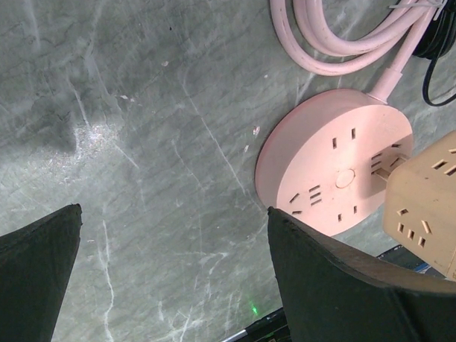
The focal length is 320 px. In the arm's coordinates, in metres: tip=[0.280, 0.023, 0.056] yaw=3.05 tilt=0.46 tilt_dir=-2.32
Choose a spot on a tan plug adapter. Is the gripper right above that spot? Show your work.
Tan plug adapter: at (442, 218)
Spot straight below the gripper: (151, 164)
Error right in the image ~ 0.125 m
Error up in the image ~ -0.005 m
Image right, in the arm's axes = (cos(yaw), sin(yaw)) = (cos(3.05), sin(3.05)) = (-0.996, 0.091)
Image up, in the arm's axes = (-sin(yaw), cos(yaw)) = (-0.091, -0.996)
Move = error right * image right + error up * image up = 0.125 * (-0.996, 0.091) + (-0.005) * (-0.091, -0.996) = (-0.124, 0.016) m
Goal = tip + move = (0.280, 0.023) + (-0.124, 0.016) = (0.156, 0.039) m
Distance to move = sqrt((-0.124)**2 + 0.016**2) = 0.125 m
Lined up (within 0.02 m)? 0.125 >= 0.02, so no
